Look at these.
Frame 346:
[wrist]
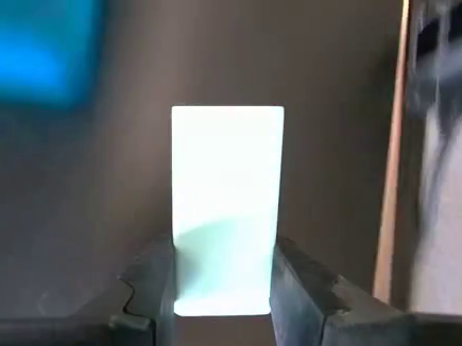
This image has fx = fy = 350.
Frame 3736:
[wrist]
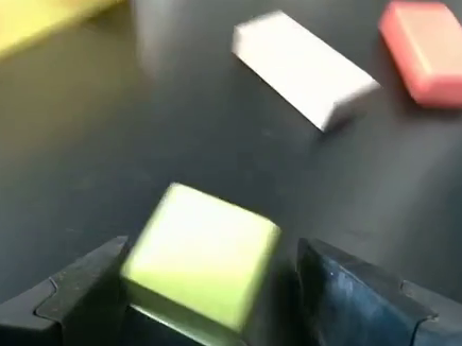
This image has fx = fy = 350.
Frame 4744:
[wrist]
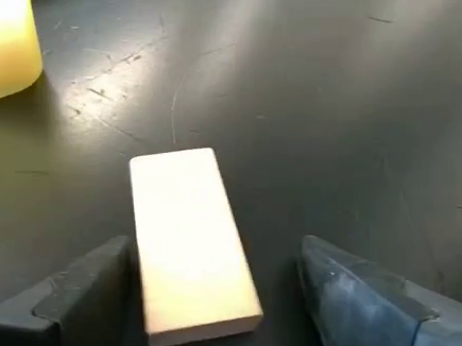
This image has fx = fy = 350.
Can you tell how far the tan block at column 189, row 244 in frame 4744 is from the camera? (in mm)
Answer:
95mm
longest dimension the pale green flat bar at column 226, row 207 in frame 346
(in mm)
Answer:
57mm
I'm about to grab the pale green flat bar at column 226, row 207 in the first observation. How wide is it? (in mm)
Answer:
28mm
